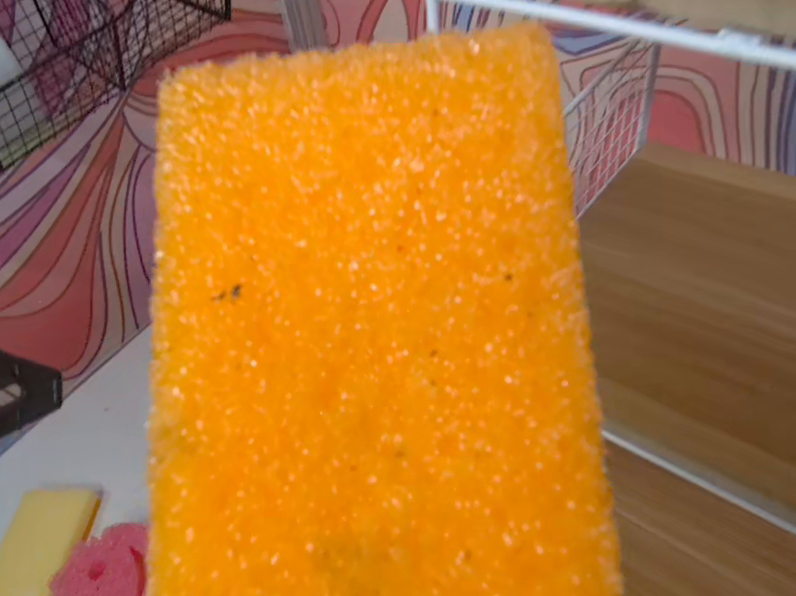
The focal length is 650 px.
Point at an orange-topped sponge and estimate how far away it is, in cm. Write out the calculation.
Position in the image: (378, 378)
Edge pixels: (150, 495), (603, 455)
Span in pixels = √((603 - 150)² + (495 - 455)²) = 455 px
Real span ≈ 6.6 cm
Distance = focal length × real span / span in pixels = 650 × 6.6 / 455 = 9.4 cm
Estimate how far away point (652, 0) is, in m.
0.166
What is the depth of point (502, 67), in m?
0.106
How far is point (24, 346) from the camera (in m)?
0.713
